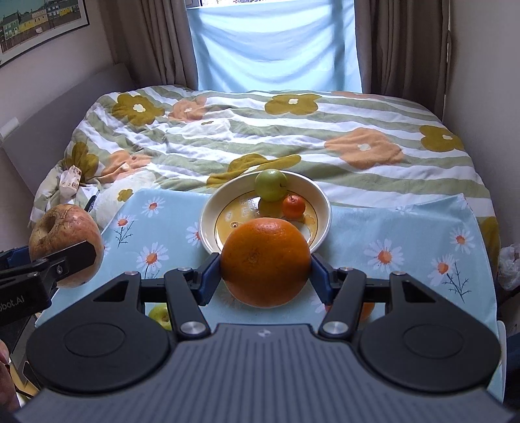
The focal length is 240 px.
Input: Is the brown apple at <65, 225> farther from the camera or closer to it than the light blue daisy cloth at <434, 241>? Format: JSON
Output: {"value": "closer"}
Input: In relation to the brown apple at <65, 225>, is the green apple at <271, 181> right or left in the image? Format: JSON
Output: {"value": "right"}
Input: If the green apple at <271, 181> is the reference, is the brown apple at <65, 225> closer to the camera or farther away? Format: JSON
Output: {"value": "closer"}
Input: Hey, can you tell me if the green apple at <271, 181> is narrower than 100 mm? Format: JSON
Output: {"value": true}
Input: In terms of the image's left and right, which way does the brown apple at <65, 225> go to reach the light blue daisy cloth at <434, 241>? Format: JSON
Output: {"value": "right"}
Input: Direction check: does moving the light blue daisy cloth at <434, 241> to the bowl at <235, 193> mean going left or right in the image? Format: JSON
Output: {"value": "left"}
